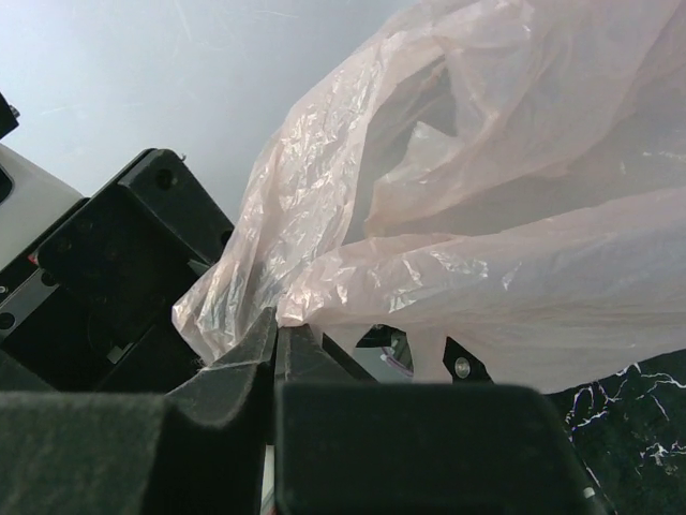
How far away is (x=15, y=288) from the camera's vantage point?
0.494 ft

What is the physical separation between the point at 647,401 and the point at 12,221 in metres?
0.373

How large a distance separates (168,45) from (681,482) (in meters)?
0.608

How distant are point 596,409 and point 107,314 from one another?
34.0cm

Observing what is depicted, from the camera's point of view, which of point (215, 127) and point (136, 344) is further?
point (215, 127)

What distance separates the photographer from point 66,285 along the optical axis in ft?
0.492

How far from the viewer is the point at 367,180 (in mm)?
159

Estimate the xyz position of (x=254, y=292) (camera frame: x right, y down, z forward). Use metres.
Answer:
(-0.030, 0.012, 0.155)

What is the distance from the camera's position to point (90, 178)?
61.1 centimetres

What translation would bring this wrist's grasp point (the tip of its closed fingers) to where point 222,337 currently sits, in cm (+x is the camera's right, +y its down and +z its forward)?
(-2.1, 0.8, 0.7)

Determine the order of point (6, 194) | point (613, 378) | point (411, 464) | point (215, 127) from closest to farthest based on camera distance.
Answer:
1. point (411, 464)
2. point (6, 194)
3. point (613, 378)
4. point (215, 127)

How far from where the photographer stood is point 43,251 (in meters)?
0.145

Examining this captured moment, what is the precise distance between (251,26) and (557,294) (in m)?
0.527

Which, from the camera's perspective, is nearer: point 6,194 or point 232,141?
point 6,194

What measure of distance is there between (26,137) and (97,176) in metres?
0.095

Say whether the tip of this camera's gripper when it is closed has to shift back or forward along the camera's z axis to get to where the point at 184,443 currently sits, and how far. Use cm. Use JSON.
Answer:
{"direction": "back", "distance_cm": 10.9}

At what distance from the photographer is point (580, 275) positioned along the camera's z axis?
12.6 cm

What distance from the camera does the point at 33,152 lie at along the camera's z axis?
567 mm

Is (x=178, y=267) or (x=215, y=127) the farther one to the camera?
(x=215, y=127)

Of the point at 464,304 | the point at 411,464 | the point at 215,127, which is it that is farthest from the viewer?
the point at 215,127

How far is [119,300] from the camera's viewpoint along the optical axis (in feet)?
0.527

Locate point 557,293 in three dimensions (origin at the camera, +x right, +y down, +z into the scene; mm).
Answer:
(56, 9, 126)

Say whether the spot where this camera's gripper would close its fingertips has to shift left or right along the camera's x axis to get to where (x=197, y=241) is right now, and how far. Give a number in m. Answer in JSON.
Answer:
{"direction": "left", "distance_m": 0.033}

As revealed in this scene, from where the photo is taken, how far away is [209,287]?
15.7 cm

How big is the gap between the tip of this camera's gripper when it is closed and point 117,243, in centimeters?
6.6

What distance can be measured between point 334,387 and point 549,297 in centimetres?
10.7

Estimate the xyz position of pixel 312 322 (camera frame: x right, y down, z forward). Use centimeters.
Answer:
(-0.9, 1.8, 12.9)
